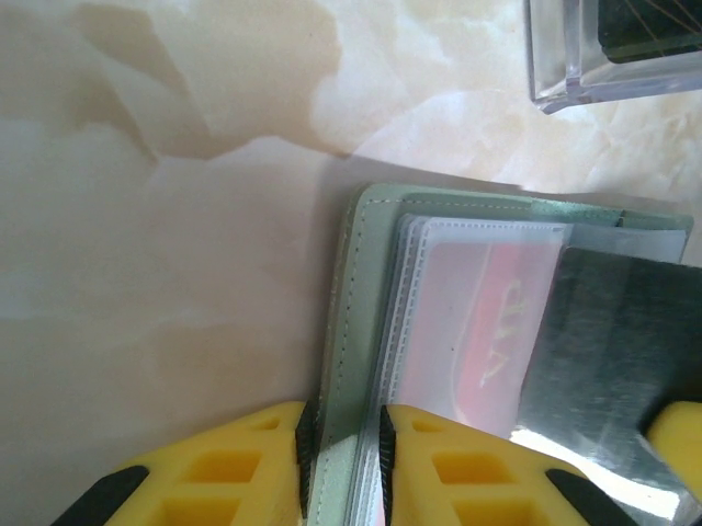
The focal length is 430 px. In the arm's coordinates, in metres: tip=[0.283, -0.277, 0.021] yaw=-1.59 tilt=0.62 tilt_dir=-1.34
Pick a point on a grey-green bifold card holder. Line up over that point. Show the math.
Grey-green bifold card holder: at (378, 207)
Where the gripper would land: (345, 422)
Error right in the image ≈ 0.010 m
Error up in the image ≈ 0.046 m
Image right, in the arm's axes = (cos(yaw), sin(yaw)) = (cos(-1.59), sin(-1.59)) = (-0.019, -1.000)
Image up, in the arm's axes = (-sin(yaw), cos(yaw)) = (1.000, -0.019)
Move = error right × image right + error up × image up = 0.010 × (-0.019, -1.000) + 0.046 × (1.000, -0.019) = (0.046, -0.011) m
Target = tip + move = (0.283, -0.277) + (0.046, -0.011) = (0.329, -0.288) m
Length of the move = √(0.046² + (-0.011)²) = 0.047 m
Lined up to begin with (within 0.02 m)? 0.047 ≥ 0.02, so no
